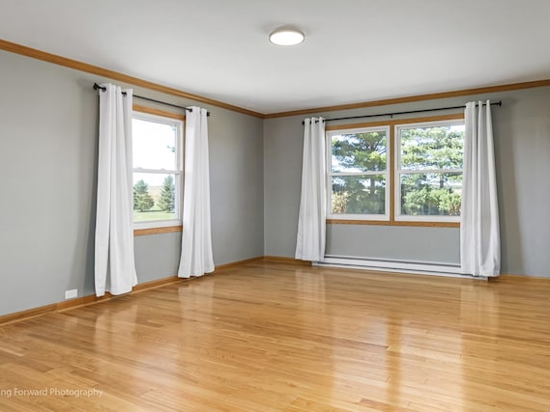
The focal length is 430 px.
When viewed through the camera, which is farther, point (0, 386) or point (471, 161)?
point (471, 161)

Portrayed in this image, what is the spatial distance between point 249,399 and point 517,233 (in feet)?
14.9

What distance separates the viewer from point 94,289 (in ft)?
15.3

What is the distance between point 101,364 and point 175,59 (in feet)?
9.75

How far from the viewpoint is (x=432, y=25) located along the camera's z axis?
11.6 feet

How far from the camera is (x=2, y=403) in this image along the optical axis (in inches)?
92.2

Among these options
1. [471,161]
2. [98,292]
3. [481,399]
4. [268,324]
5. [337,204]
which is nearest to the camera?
[481,399]

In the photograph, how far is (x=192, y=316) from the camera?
13.2 feet

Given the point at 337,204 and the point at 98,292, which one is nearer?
the point at 98,292

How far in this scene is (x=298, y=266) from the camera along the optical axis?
271 inches

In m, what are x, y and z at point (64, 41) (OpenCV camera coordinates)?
(-1.86, -1.46, 3.85)

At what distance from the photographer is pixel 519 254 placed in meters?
5.43

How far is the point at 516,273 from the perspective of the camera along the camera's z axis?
17.9 ft

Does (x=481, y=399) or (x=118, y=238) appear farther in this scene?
(x=118, y=238)

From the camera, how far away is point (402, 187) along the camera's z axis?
6317 millimetres

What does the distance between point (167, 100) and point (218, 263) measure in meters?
2.48

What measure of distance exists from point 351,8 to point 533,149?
140 inches

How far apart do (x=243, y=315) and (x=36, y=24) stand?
301 cm

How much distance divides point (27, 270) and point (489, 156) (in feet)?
17.6

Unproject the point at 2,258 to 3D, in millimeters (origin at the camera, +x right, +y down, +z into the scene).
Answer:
(-2408, 462, 3871)

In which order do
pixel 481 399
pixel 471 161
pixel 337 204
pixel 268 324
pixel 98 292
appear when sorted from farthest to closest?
pixel 337 204 > pixel 471 161 > pixel 98 292 > pixel 268 324 > pixel 481 399

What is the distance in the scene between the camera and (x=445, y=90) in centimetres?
571

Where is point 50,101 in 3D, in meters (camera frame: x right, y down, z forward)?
(-2.19, -1.02, 4.26)
